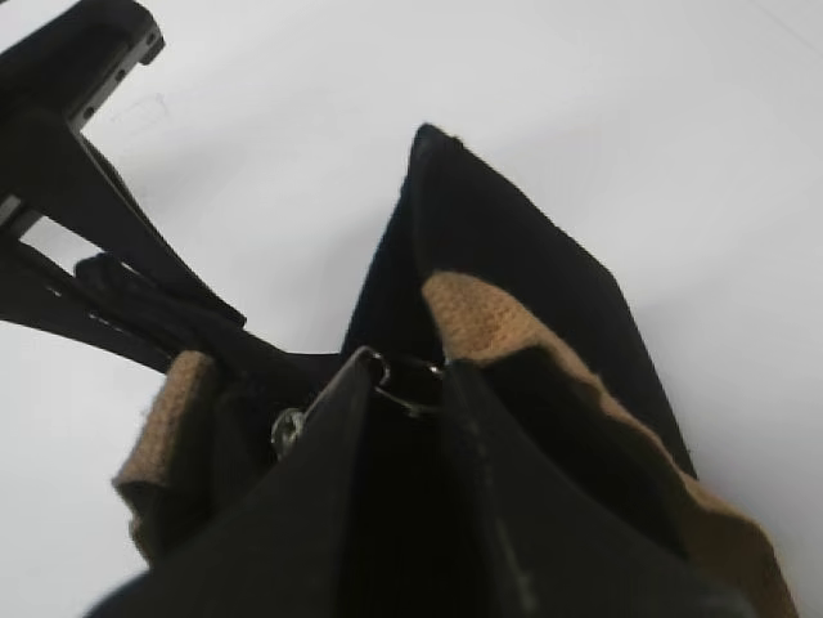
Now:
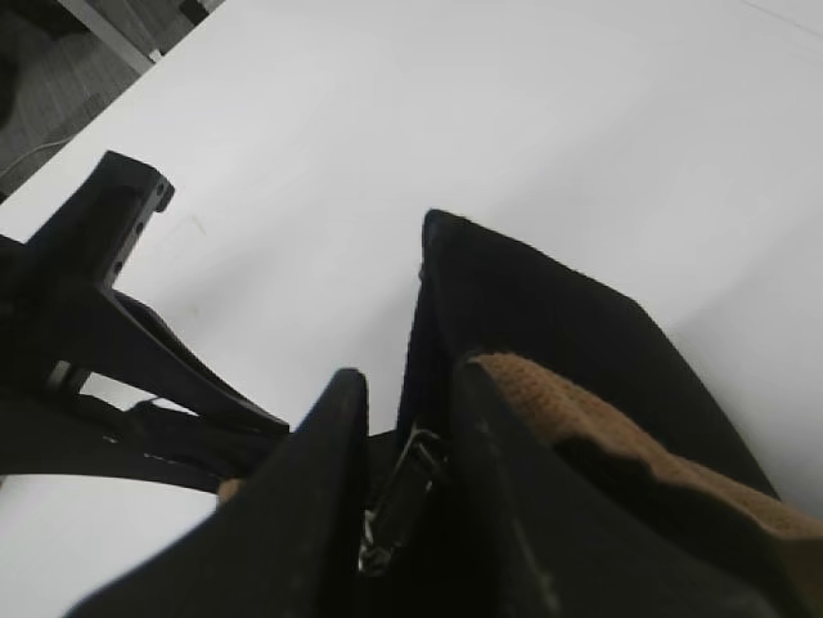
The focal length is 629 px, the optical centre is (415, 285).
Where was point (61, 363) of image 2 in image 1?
[10, 199]
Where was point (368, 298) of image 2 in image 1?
[336, 218]
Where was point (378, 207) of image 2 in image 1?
[364, 127]
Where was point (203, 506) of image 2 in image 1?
[122, 396]
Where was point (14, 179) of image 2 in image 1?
out of view
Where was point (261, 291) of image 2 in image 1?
[222, 188]
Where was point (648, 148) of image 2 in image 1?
[651, 126]
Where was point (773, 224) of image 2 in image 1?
[754, 226]
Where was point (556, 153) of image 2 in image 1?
[558, 112]
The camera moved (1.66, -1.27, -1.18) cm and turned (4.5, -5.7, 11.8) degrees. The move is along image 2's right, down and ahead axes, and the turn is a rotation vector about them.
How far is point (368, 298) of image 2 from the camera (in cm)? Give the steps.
In image 1: (336, 218)
Lens distortion: small
With the camera's turn undone = (336, 218) rotated by (-4.5, 5.7, -11.8) degrees = (392, 279)
Disparity in x = 392 - 368 = 24 px
Pixels from centre = 392 - 415 = -23 px
Depth = (focal length × move right - pixels from centre × move ahead) / disparity = (629 × 1.66 - (-23) × (-1.18)) / 24 = (1044.14 - 27.14) / 24 = 1017 / 24 = 42.4 cm
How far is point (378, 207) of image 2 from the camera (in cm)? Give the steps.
In image 1: (364, 127)
Lens distortion: small
With the camera's turn undone = (364, 127) rotated by (-4.5, 5.7, -11.8) degrees = (401, 186)
Disparity in x = 401 - 378 = 23 px
Pixels from centre = 401 - 415 = -14 px
Depth = (focal length × move right - pixels from centre × move ahead) / disparity = (629 × 1.66 - (-14) × (-1.18)) / 23 = (1044.14 - 16.52) / 23 = 1027.62 / 23 = 44.7 cm
